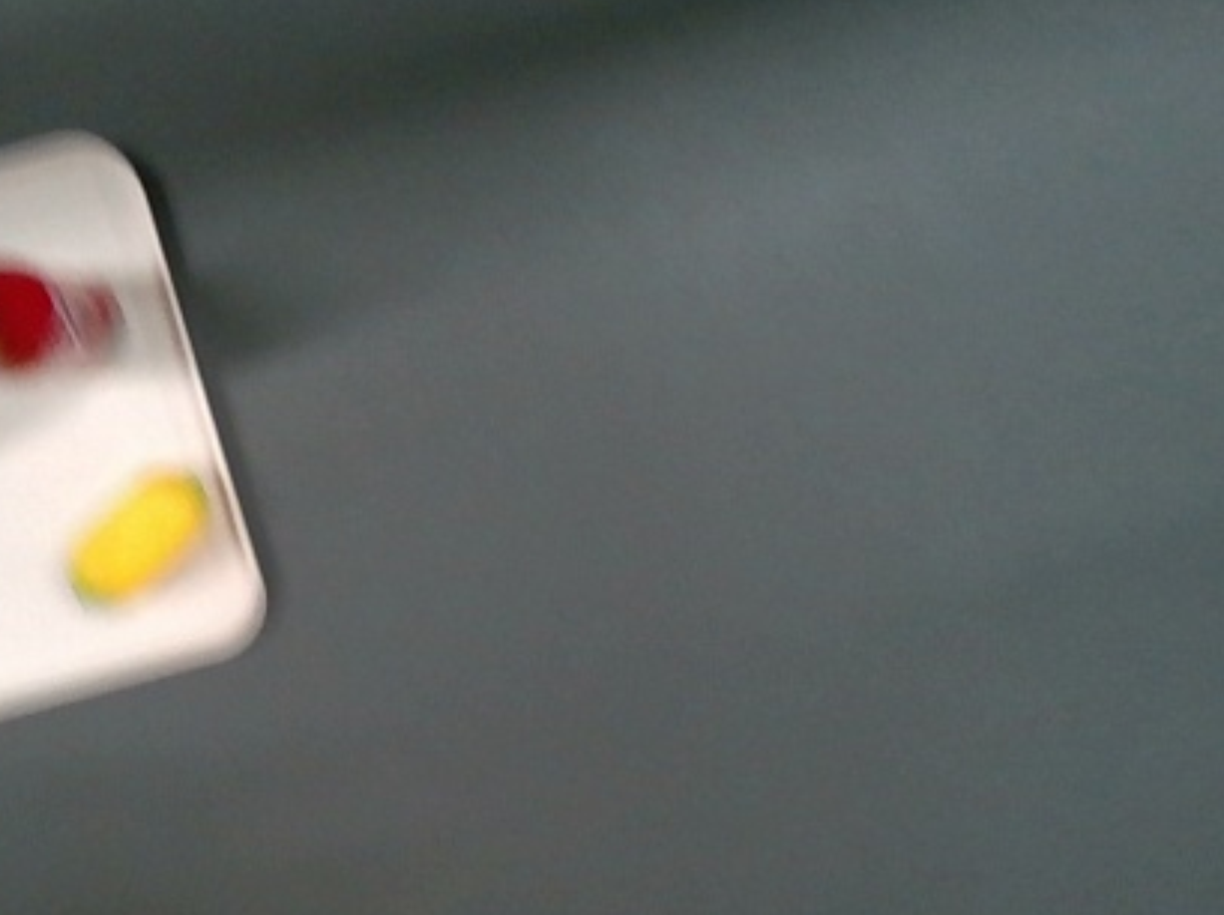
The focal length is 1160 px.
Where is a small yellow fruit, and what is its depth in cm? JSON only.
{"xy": [145, 536], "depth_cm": 57.4}
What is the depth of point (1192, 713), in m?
0.66
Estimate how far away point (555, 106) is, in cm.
58.0
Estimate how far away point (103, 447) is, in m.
0.60
